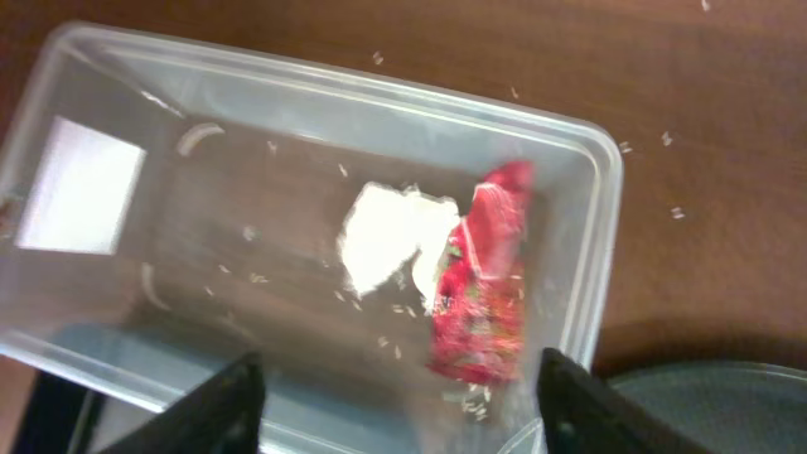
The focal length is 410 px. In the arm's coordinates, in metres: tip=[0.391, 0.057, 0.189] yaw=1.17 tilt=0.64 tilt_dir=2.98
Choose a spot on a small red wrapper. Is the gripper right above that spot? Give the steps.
Small red wrapper: pixel (486, 296)
Spot straight below the gripper: (451, 322)
Offset right in the image ≈ 0.025 m
Offset up in the image ≈ 0.018 m
Image right, in the arm's axes = (cos(yaw), sin(yaw)) = (cos(1.17), sin(1.17)) = (0.390, 0.921)
Image up, in the arm's axes = (-sin(yaw), cos(yaw)) = (-0.921, 0.390)
Move = offset right · image right + offset up · image up = 0.025 · (0.390, 0.921) + 0.018 · (-0.921, 0.390) = (-0.007, 0.030) m
Goal = tip + move = (0.391, 0.057) + (-0.007, 0.030) = (0.384, 0.087) m
Length of the move = √((-0.007)² + 0.030²) = 0.031 m
Lined up (within 0.02 m)? 0.031 ≥ 0.02, so no
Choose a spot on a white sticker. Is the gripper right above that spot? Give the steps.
White sticker: pixel (82, 199)
Spot straight below the gripper: (451, 322)
Offset right in the image ≈ -0.234 m
Offset up in the image ≈ 0.077 m
Image right, in the arm's axes = (cos(yaw), sin(yaw)) = (cos(1.17), sin(1.17)) = (0.390, 0.921)
Image up, in the arm's axes = (-sin(yaw), cos(yaw)) = (-0.921, 0.390)
Move = offset right · image right + offset up · image up = -0.234 · (0.390, 0.921) + 0.077 · (-0.921, 0.390) = (-0.162, -0.185) m
Goal = tip + move = (0.391, 0.057) + (-0.162, -0.185) = (0.229, -0.128) m
Length of the move = √((-0.162)² + (-0.185)²) = 0.246 m
Lined up (within 0.02 m)? 0.246 ≥ 0.02, so no
